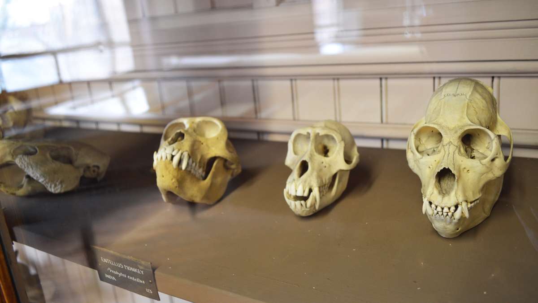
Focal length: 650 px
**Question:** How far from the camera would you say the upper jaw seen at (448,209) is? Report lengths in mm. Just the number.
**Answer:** 480

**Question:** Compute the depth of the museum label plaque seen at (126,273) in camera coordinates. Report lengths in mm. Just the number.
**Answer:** 530

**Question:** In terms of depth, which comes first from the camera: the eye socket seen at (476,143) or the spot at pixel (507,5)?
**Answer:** eye socket seen at (476,143)

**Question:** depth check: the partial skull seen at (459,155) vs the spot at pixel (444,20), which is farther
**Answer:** spot at pixel (444,20)

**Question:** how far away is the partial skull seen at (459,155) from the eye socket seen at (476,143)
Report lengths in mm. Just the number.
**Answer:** 33

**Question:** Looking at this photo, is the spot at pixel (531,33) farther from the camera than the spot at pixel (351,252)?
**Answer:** Yes

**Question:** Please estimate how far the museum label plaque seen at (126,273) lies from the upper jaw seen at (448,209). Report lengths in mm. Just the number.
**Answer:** 261

